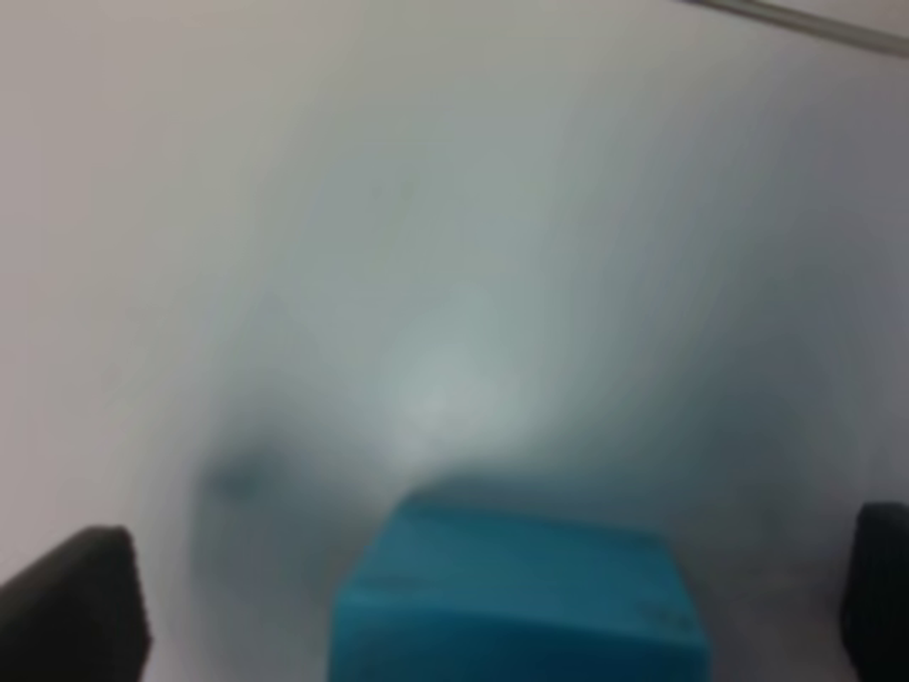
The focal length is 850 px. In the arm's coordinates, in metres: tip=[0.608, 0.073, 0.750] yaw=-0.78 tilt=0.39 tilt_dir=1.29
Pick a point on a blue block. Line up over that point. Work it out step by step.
Blue block: pixel (520, 597)
Where the gripper would land: (484, 566)
Gap right in the image ≈ 0.006 m
Gap up in the image ≈ -0.001 m
Image right, in the arm's axes = (cos(yaw), sin(yaw)) = (cos(-0.78), sin(-0.78)) = (0.711, -0.703)
Image up, in the arm's axes = (-sin(yaw), cos(yaw)) = (0.703, 0.711)
Move = gap right × image right + gap up × image up = 0.006 × (0.711, -0.703) + (-0.001) × (0.703, 0.711) = (0.004, -0.005) m
New position = tip + move = (0.608, 0.073) + (0.004, -0.005) = (0.612, 0.068) m
Distance to move = √(0.004² + (-0.005)²) = 0.006 m
Lined up to begin with (within 0.02 m)? 0.006 < 0.02, so yes
